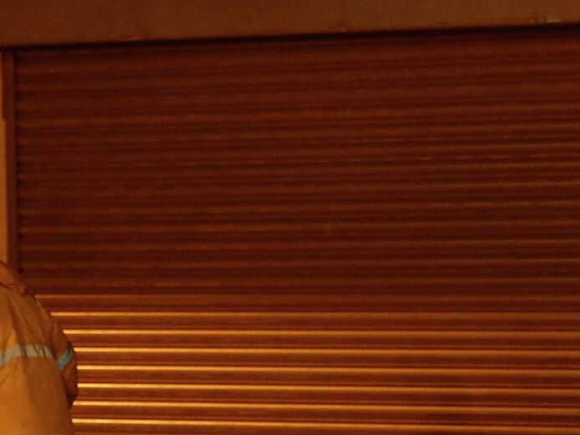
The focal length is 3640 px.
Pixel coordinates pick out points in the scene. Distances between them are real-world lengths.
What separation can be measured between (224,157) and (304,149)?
48 cm

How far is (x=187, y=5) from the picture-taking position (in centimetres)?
1931

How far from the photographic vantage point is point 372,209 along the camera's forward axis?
19.3 metres

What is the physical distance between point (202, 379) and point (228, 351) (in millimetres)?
234

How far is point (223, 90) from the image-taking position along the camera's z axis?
19.7 m

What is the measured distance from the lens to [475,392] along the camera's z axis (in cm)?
1903

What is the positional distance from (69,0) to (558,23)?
2807 millimetres

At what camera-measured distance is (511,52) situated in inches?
744

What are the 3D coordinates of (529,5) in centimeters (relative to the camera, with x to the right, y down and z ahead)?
(121, -107, 1841)

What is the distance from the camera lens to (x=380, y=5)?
1880 cm

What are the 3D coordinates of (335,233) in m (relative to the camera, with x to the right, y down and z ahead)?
(0.24, 0.08, 19.41)

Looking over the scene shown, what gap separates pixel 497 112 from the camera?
745 inches

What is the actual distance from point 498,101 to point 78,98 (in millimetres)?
2581

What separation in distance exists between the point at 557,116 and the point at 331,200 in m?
1.37

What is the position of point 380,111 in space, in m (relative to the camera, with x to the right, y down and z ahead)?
(0.48, -0.56, 19.26)

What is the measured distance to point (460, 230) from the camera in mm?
19046

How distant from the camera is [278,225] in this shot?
64.1ft

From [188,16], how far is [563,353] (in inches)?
106
